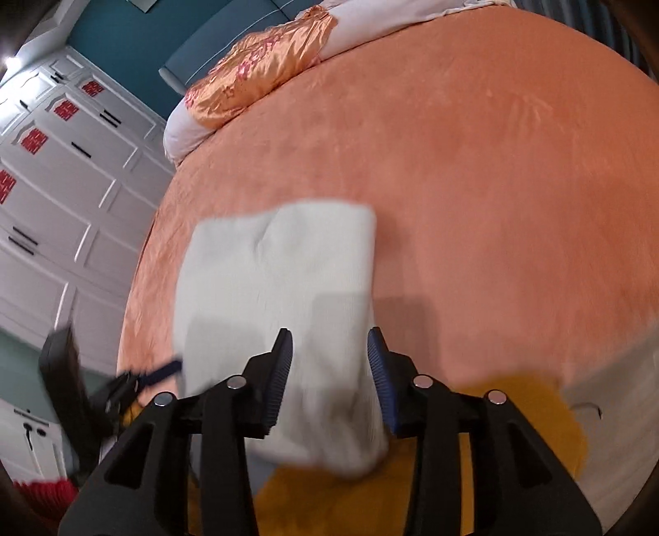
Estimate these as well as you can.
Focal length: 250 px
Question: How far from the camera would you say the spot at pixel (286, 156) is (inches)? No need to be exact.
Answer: Maybe 17 in.

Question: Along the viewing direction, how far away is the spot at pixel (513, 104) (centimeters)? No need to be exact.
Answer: About 22 cm.

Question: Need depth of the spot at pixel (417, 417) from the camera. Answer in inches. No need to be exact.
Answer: Close to 3 in.

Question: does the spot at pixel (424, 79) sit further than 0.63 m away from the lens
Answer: No

